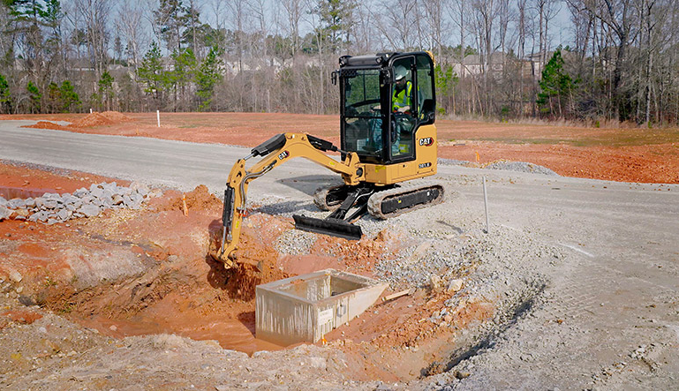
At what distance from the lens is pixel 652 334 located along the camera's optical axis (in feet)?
21.4

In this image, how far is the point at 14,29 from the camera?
2624 inches

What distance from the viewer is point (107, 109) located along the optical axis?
65.7 meters

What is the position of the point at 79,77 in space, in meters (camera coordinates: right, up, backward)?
(-31.81, 14.50, -69.91)

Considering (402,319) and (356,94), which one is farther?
(356,94)

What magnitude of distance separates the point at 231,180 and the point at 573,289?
209 inches

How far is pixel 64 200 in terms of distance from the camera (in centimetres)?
1210

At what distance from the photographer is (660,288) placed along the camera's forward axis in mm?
7761

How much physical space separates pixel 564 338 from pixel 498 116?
49194 millimetres

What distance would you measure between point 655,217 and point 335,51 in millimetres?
65989

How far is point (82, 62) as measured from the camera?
76722 millimetres

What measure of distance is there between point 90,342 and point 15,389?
1.76m

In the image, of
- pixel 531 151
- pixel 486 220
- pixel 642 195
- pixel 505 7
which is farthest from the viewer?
pixel 505 7

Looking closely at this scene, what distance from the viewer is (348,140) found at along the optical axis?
11781 mm

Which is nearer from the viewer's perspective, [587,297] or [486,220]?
[587,297]

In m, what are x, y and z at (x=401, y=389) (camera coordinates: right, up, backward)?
(0.66, -2.06, -6.07)

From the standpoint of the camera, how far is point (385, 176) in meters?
11.2

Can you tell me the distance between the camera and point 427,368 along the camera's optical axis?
23.1 ft

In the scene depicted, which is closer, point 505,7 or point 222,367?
point 222,367

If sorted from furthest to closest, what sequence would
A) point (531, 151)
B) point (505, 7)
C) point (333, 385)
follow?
point (505, 7), point (531, 151), point (333, 385)

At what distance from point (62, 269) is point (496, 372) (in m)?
6.99

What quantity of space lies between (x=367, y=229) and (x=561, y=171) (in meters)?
9.96

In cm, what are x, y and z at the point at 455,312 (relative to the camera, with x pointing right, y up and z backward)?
(159, -161, -785)
